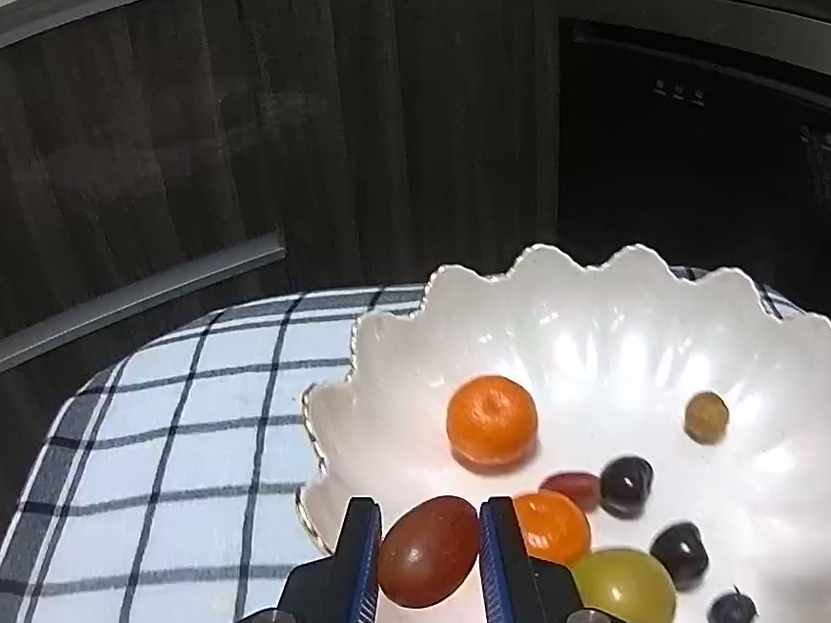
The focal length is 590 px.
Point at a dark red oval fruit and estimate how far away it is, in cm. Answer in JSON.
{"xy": [427, 550], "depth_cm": 11.2}
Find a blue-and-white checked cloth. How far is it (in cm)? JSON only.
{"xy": [168, 481], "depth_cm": 30.9}
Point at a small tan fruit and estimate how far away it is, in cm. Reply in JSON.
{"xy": [706, 412], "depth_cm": 29.2}
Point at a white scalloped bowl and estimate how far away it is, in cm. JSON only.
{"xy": [799, 336], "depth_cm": 28.2}
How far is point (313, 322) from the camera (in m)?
0.427
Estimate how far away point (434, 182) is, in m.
0.757
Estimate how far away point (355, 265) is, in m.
0.763
